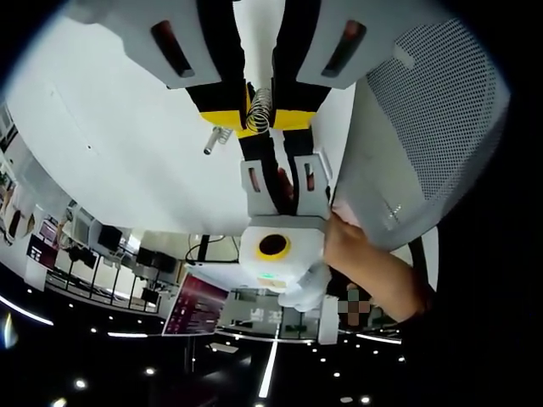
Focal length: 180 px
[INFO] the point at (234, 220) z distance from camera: 53.9 cm
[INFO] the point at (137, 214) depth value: 60.1 cm
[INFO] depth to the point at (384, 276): 20.8 cm
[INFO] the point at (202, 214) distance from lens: 53.4 cm
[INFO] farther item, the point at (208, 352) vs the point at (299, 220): the point at (208, 352)
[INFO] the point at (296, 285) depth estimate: 13.1 cm
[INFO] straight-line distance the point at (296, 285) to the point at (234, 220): 42.5 cm
